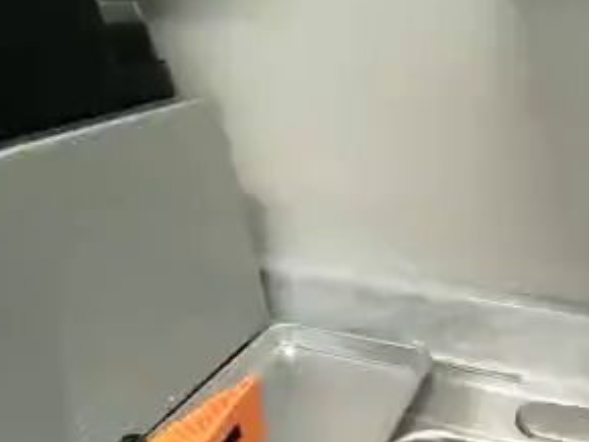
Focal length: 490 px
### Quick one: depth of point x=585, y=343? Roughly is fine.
48cm

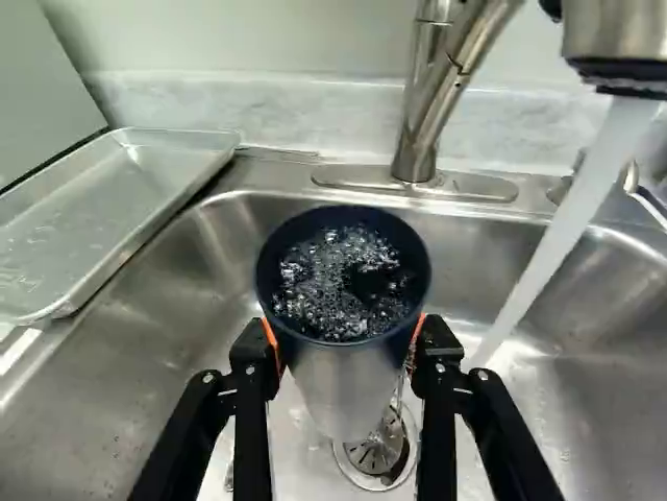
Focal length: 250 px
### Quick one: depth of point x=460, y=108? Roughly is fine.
32cm

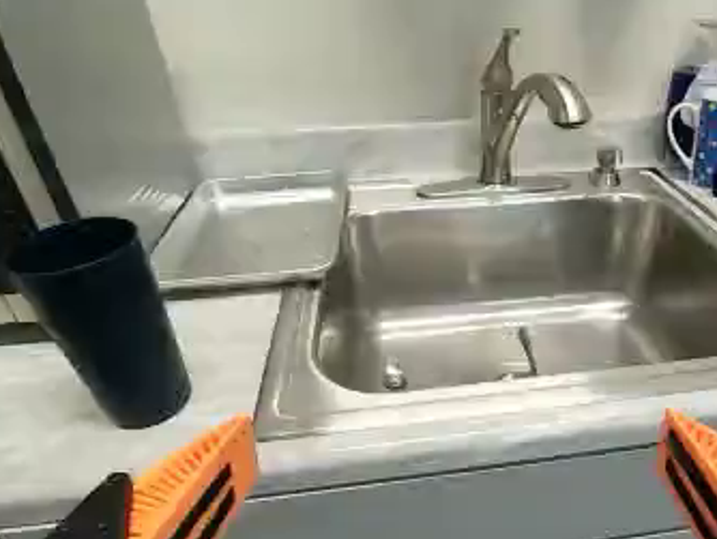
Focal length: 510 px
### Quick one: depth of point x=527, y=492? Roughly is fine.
45cm

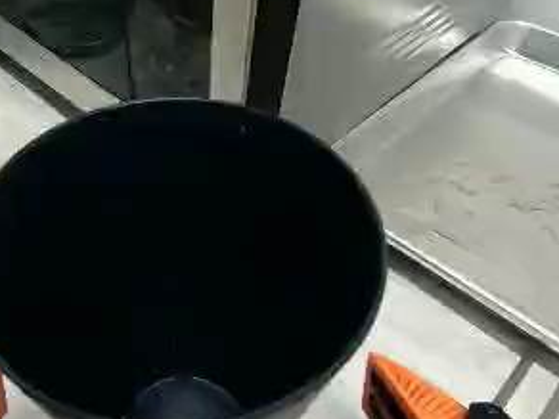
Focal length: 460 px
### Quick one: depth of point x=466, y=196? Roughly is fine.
37cm

